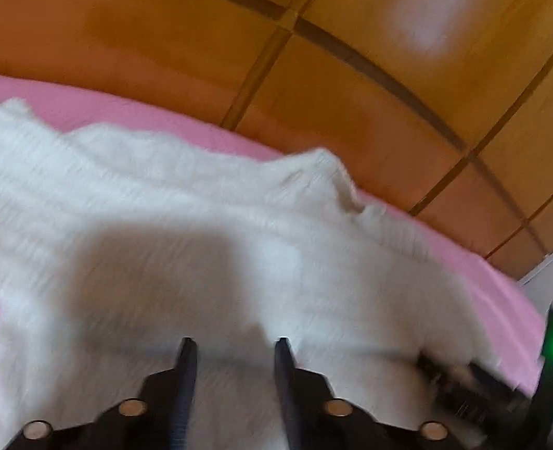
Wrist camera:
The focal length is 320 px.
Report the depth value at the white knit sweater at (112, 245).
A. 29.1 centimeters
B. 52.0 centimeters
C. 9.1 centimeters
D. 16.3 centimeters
D
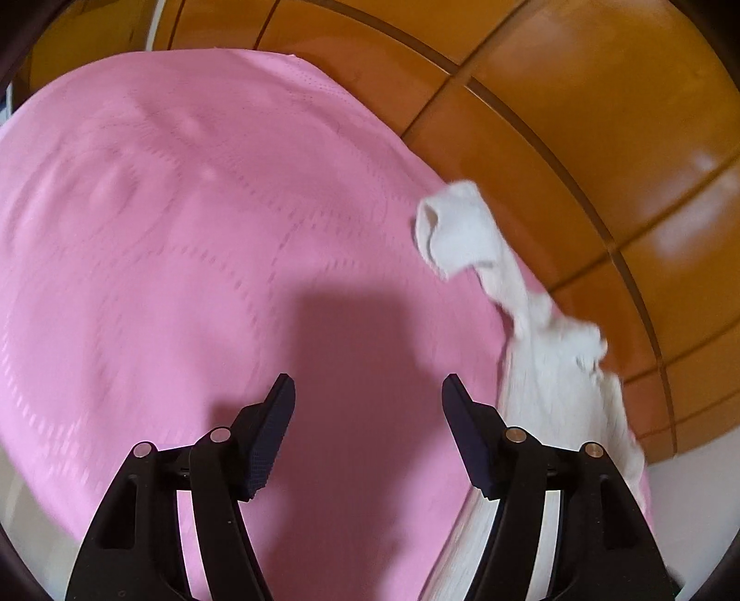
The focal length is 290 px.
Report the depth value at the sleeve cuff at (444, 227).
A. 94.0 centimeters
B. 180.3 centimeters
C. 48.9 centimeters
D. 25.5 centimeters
D
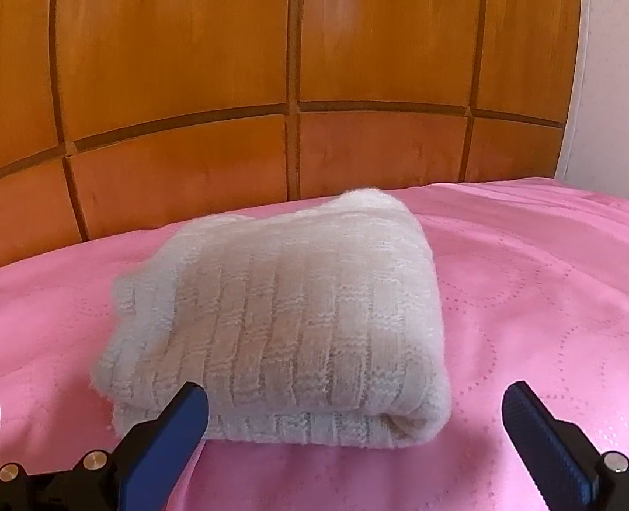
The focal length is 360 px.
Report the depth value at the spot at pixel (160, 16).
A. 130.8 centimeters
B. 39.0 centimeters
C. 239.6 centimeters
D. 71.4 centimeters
B
